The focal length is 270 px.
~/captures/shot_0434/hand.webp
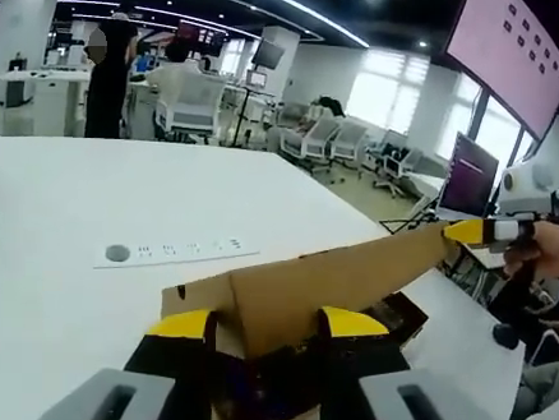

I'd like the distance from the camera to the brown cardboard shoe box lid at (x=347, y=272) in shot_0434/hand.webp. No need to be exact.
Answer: 14 cm
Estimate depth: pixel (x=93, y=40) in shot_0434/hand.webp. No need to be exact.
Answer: 161 cm
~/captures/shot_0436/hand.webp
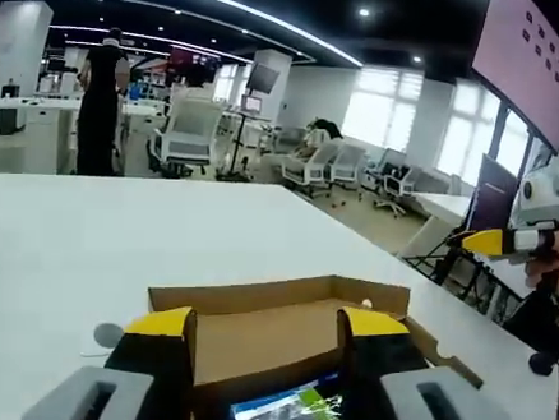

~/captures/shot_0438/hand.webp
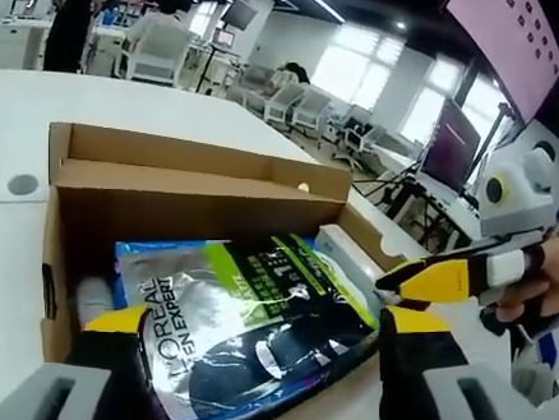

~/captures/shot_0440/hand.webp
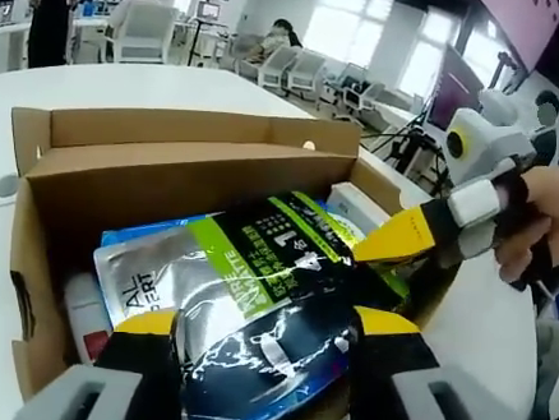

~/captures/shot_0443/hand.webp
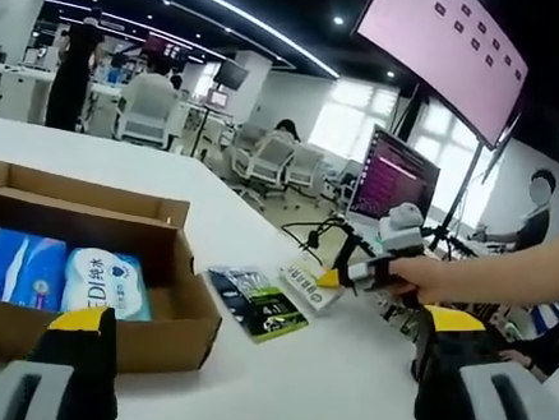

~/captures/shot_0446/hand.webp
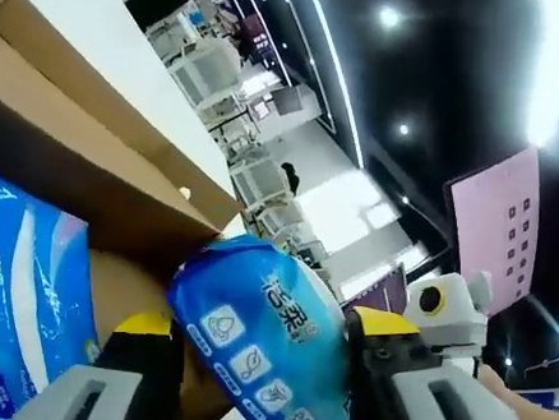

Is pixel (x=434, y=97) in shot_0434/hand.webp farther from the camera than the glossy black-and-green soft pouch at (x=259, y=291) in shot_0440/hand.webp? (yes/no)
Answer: Yes
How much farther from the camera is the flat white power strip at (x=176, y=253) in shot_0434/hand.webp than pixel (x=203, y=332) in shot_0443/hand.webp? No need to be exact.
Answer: 20 cm
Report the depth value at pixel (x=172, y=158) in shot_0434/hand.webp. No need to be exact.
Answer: 76 cm
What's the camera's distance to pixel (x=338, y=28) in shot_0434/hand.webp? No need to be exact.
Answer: 417 cm
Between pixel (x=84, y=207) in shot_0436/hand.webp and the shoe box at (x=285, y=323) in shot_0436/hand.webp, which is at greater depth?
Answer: Pixel (x=84, y=207) in shot_0436/hand.webp
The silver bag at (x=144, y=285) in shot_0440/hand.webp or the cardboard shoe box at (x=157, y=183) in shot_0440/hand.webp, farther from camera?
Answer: The cardboard shoe box
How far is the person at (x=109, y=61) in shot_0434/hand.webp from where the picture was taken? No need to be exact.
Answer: 180 cm
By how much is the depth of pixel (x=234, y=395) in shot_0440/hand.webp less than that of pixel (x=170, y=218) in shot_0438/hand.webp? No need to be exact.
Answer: 9 cm
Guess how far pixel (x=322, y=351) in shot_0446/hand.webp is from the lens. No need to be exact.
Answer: 9 cm
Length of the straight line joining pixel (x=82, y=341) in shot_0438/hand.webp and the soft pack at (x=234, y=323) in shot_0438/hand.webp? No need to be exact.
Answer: 10 cm
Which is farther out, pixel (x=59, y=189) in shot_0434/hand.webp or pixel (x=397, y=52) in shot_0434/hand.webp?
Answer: Pixel (x=397, y=52) in shot_0434/hand.webp
